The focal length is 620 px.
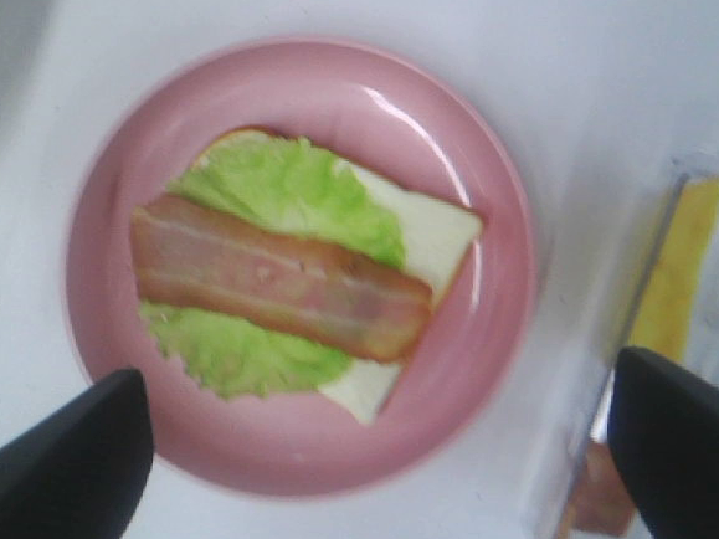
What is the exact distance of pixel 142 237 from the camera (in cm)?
27.2

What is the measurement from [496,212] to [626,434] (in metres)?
0.17

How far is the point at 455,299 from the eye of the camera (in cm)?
28.1

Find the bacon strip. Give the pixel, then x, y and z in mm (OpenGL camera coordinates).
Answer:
(282, 277), at (-33, -3, -267)

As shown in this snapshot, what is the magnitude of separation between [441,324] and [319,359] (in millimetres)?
57

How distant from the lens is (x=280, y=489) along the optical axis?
0.908ft

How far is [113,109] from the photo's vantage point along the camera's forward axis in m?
0.31

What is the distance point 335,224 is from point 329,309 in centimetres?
3.7

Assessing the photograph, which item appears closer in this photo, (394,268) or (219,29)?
(394,268)

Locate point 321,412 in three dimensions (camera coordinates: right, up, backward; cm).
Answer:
(-1.8, -6.5, -28.8)

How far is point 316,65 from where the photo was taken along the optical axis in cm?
27.5

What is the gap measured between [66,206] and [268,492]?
168 mm

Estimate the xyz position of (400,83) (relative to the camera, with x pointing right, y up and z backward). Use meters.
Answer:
(0.018, 0.082, -0.272)

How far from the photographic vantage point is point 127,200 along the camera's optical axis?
0.29 metres

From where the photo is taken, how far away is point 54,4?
1.008 feet

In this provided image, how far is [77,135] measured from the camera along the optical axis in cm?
30.8

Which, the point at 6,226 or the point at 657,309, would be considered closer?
the point at 657,309

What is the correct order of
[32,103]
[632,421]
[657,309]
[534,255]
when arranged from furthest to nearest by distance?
[32,103]
[534,255]
[657,309]
[632,421]
